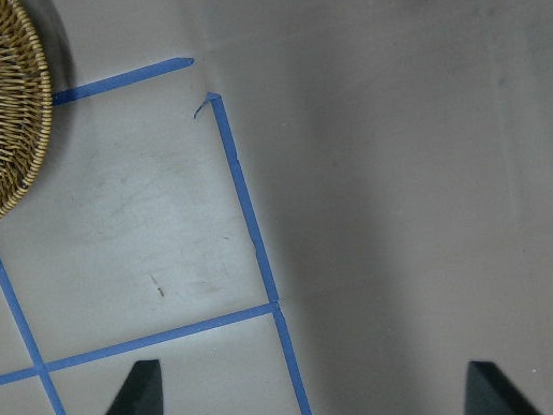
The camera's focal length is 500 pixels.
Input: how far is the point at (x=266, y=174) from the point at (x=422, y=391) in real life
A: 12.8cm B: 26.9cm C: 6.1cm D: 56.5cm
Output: B
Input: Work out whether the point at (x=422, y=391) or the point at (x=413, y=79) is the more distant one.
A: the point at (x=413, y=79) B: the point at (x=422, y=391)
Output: B
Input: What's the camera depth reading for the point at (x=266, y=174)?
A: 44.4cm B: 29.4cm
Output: A
